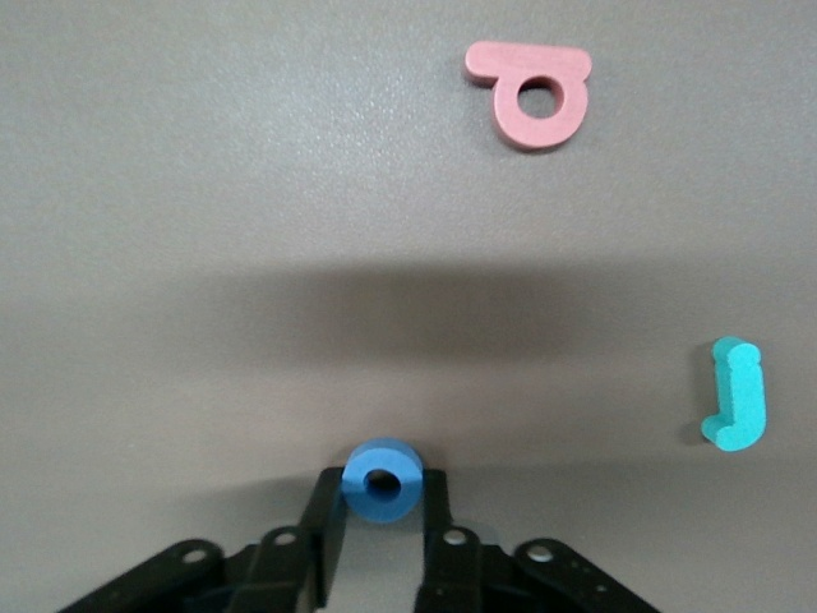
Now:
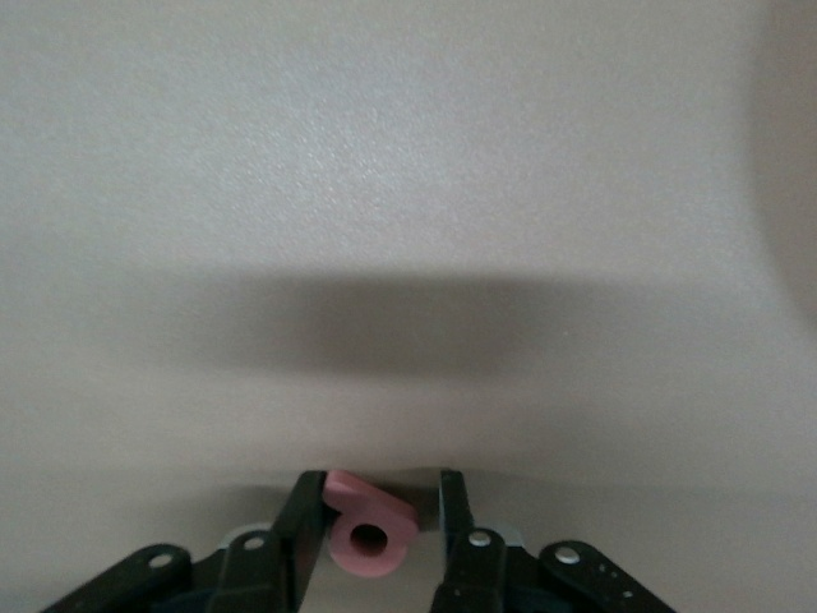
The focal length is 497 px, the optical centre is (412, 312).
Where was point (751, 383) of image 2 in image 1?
out of view
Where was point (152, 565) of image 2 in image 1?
on the gripper
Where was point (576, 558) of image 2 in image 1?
on the gripper
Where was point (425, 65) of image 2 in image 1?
out of view
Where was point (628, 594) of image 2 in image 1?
on the gripper
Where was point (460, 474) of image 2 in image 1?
on the gripper
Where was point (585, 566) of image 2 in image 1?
on the gripper
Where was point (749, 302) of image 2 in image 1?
out of view
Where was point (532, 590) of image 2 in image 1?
on the gripper
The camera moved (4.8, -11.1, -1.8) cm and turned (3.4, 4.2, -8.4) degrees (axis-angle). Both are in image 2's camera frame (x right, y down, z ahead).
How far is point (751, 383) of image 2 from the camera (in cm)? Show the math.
Same point in image 1: out of view, so can't triangulate
Depth: about 15.7 cm
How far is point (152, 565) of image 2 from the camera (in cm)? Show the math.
Same point in image 1: it moves with the camera, so can't triangulate
Depth: about 10.5 cm
